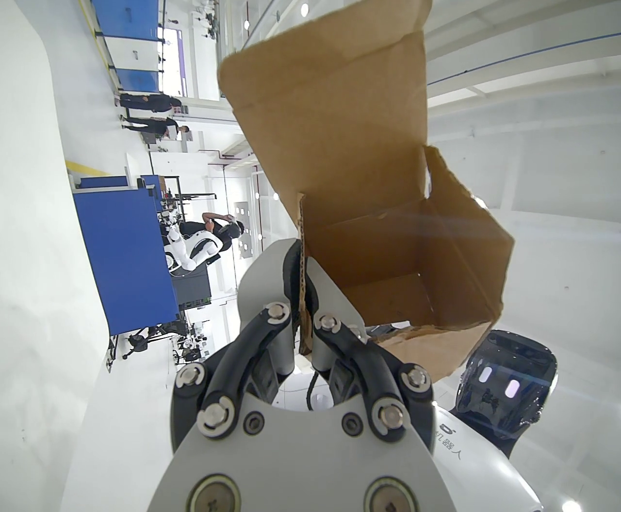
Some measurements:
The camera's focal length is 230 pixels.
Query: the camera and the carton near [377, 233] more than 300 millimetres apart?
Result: no
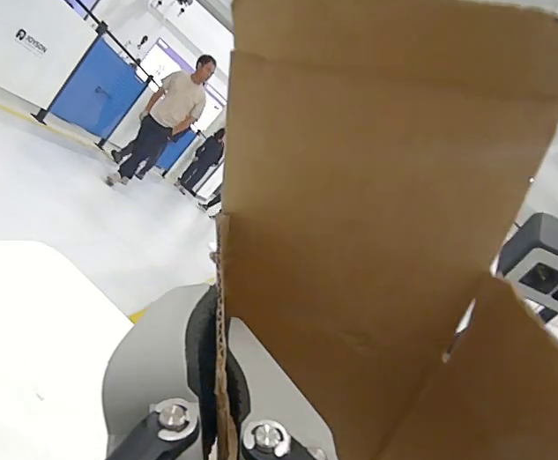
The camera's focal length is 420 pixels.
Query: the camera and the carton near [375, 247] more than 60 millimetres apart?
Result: yes
